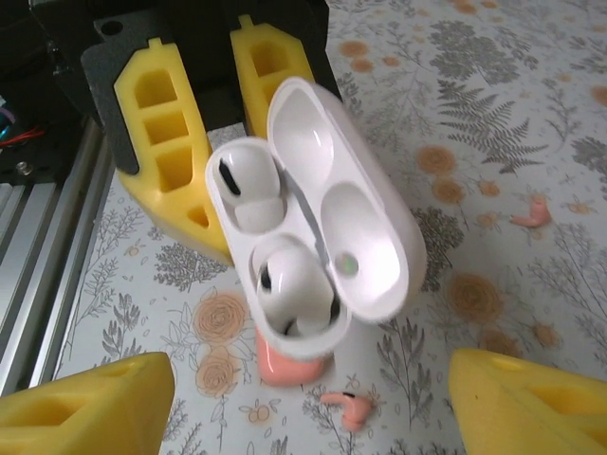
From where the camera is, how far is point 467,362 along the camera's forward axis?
84 millimetres

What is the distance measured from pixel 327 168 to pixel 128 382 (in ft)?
0.199

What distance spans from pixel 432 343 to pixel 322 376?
0.083 metres

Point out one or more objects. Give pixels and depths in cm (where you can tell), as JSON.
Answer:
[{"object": "coral-pink case", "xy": [289, 364]}, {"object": "aluminium rail", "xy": [38, 246], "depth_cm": 32.2}]

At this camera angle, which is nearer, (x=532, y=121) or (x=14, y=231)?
(x=14, y=231)

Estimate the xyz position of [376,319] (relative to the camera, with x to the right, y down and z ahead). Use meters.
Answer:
(0.014, 0.018, 0.072)

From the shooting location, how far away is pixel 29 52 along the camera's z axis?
0.337 m

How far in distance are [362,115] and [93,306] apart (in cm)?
32.0

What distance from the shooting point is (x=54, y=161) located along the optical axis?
1.199 feet

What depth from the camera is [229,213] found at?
0.089 m

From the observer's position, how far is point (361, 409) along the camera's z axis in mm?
230

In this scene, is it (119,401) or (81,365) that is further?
(81,365)

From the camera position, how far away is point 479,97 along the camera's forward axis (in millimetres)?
424

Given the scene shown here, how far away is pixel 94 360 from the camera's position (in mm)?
263

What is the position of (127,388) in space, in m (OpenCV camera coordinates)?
(-0.035, 0.032, 0.073)

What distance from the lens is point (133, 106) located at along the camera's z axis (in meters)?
0.099

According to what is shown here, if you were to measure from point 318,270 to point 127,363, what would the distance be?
49 mm

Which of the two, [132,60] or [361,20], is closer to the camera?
[132,60]
